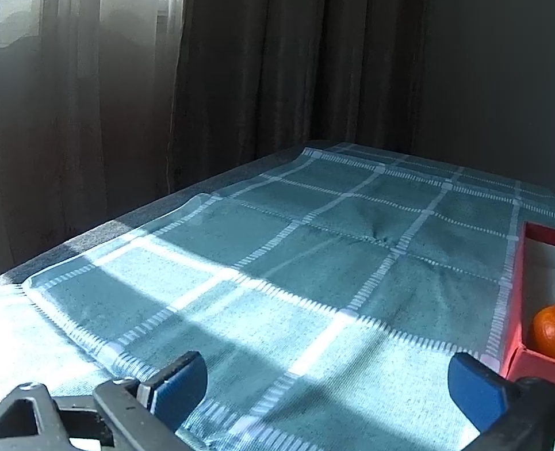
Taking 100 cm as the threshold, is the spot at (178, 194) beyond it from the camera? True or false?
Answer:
false
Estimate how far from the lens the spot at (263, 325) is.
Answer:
~24.2 cm
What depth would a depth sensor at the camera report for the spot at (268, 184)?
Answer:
~47.5 cm
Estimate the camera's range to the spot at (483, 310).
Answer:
~26.0 cm
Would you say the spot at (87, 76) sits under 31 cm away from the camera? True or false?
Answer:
false
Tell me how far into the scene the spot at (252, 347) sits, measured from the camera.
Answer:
~22.2 cm
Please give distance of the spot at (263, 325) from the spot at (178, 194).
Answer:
~24.1 cm
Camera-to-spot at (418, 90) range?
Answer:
~125.3 cm
